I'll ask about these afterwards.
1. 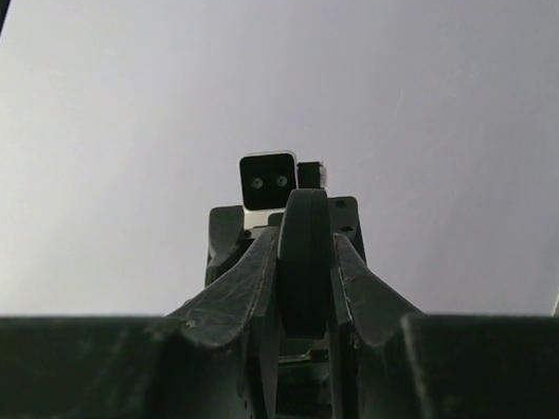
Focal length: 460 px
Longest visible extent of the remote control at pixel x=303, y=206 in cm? Around 4.2 centimeters, longest side.
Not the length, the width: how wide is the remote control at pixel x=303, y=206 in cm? Approximately 1.4 centimeters.
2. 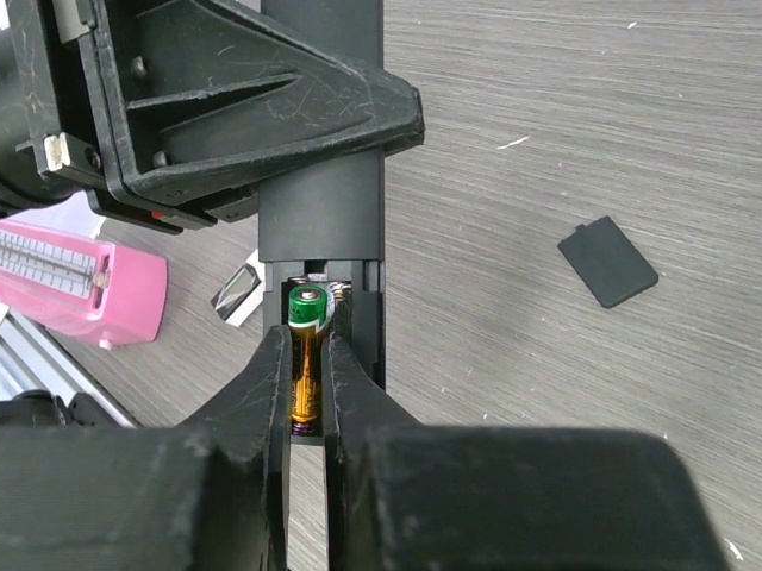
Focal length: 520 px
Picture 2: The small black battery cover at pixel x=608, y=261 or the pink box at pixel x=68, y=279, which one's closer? The small black battery cover sits closer.
